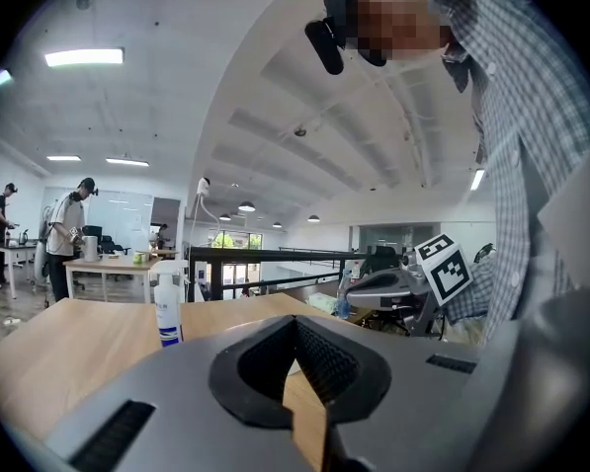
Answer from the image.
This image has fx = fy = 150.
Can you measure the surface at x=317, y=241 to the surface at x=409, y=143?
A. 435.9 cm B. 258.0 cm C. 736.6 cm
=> A
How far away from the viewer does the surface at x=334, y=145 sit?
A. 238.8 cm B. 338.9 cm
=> B
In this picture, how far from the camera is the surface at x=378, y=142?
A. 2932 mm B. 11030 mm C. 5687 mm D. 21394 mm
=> A
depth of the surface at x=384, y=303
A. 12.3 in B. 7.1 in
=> B
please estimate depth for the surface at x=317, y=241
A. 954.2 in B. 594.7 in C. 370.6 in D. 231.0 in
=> D
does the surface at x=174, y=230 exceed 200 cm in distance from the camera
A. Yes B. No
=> A
